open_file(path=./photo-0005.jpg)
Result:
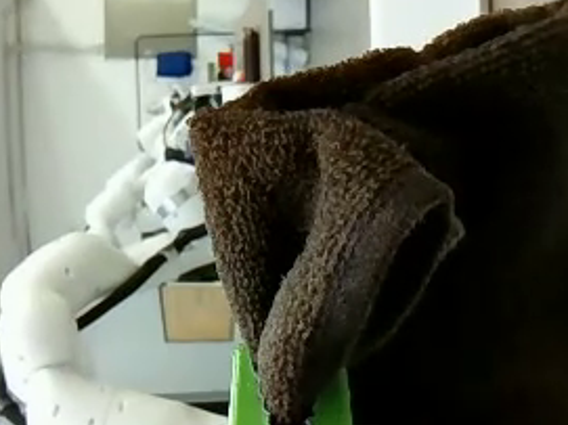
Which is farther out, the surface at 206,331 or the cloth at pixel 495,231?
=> The surface at 206,331 is deeper.
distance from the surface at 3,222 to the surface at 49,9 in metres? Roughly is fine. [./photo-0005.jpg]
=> About 1.7 meters apart.
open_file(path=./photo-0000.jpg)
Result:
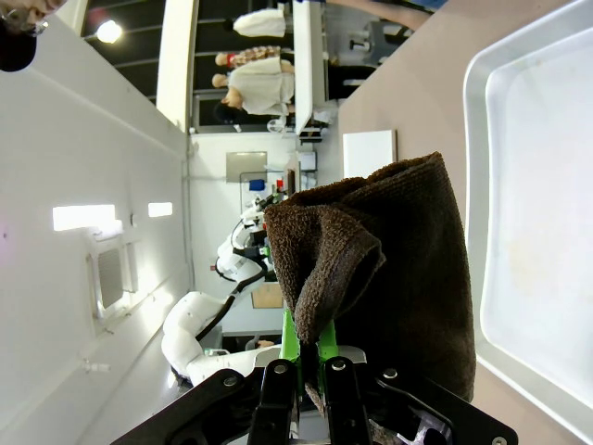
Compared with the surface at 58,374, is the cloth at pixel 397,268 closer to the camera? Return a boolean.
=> True
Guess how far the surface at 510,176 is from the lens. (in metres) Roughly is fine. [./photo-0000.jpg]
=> It's about 0.3 meters away.
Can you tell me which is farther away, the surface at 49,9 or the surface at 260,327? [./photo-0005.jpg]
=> The more distant is the surface at 49,9.
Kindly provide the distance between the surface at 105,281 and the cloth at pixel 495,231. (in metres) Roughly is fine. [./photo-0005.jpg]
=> Approximately 1.0 meters.
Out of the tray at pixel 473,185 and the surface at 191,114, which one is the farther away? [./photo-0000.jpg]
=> The surface at 191,114, by depth.
